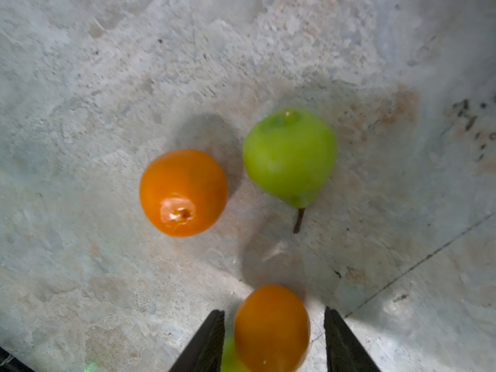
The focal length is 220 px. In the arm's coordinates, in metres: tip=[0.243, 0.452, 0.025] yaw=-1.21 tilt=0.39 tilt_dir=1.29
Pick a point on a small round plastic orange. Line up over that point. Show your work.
Small round plastic orange: pixel (273, 318)
Going straight down, the gripper lands at: (269, 322)
Error right in the image ≈ 0.004 m
Error up in the image ≈ 0.009 m
Image right, in the arm's axes = (cos(yaw), sin(yaw)) = (cos(-1.21), sin(-1.21)) = (0.353, -0.936)
Image up, in the arm's axes = (-sin(yaw), cos(yaw)) = (0.936, 0.353)
Move = error right × image right + error up × image up = 0.004 × (0.353, -0.936) + 0.009 × (0.936, 0.353) = (0.010, -0.001) m
Goal = tip + move = (0.243, 0.452) + (0.010, -0.001) = (0.253, 0.451) m
Length of the move = √(0.010² + (-0.001)²) = 0.010 m
Lined up to begin with (within 0.02 m)? 0.010 < 0.02, so yes
